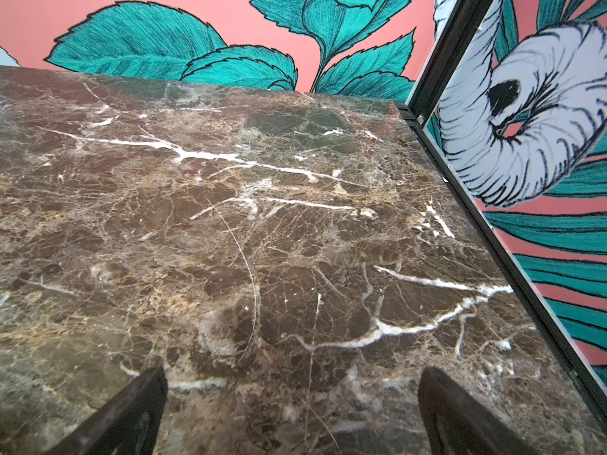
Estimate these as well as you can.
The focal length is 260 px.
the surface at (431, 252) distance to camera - 0.229 m
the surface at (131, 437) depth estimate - 0.070 m
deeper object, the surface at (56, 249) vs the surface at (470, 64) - the surface at (470, 64)
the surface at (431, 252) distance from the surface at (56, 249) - 0.293 m
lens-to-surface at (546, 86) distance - 0.282 m
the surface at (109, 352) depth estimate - 0.141 m
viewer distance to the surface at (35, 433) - 0.114 m
